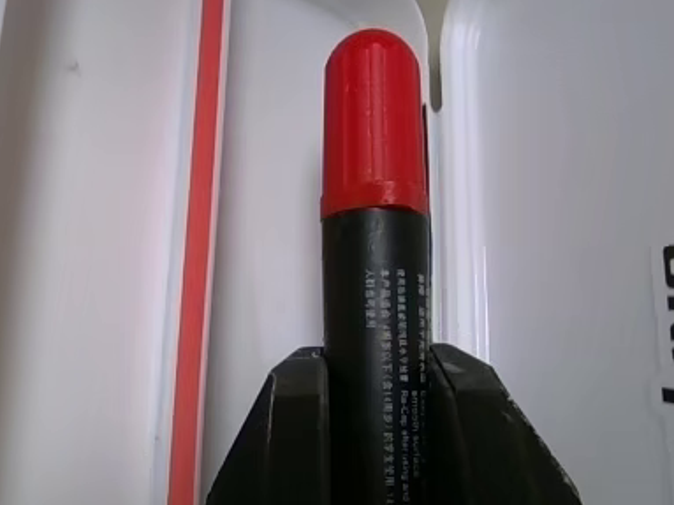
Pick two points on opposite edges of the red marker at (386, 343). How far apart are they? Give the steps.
Physical size ≈ 1.6 cm
Edge pixels: (324, 345), (428, 343)
Size in pixels = √((428 - 324)² + (345 - 343)²) = 104 px
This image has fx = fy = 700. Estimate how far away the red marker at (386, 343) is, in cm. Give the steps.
Depth = focal length · physical size / size in pixels = 700 · 1.6 / 104 = 10.8 cm
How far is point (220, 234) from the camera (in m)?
0.14
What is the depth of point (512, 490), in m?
0.08
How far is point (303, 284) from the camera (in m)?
0.15
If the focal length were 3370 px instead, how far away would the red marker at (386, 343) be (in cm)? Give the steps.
Depth = focal length · physical size / size in pixels = 3370 · 1.6 / 104 = 51.8 cm
